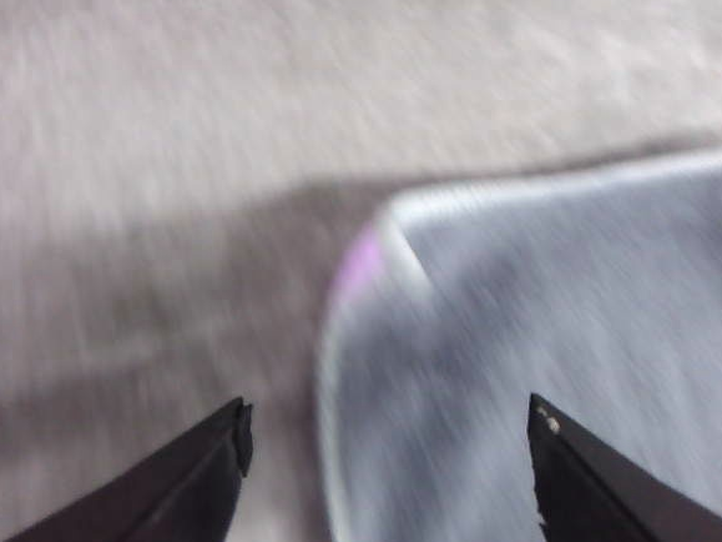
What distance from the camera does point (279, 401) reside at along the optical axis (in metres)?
0.14

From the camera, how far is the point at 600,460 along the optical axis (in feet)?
0.31

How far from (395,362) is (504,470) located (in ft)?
0.16

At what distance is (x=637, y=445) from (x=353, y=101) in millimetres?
148

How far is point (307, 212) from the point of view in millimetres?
149

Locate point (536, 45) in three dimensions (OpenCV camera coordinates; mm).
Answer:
(62, -79, 198)

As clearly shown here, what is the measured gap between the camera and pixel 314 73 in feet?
0.51

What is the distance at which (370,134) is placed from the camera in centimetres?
16.1

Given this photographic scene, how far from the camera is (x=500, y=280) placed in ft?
0.57

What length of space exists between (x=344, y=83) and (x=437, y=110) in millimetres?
31

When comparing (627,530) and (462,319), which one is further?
(462,319)

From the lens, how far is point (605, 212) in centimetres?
20.0

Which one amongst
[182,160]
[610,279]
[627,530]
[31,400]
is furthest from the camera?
[610,279]

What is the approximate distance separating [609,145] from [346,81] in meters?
0.11

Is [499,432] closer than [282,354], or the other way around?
[282,354]

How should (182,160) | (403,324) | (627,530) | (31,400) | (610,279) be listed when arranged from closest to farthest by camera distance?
(627,530) → (31,400) → (182,160) → (403,324) → (610,279)

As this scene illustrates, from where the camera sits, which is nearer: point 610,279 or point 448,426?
point 448,426

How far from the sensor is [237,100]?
5.70 inches

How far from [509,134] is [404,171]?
0.04 metres

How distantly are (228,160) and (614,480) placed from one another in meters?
0.11

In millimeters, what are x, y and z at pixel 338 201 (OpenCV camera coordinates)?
(-6, -19, 154)

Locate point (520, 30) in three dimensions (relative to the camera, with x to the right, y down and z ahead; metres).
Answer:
(0.055, -0.083, 0.195)

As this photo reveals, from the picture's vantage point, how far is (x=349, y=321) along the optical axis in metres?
0.15
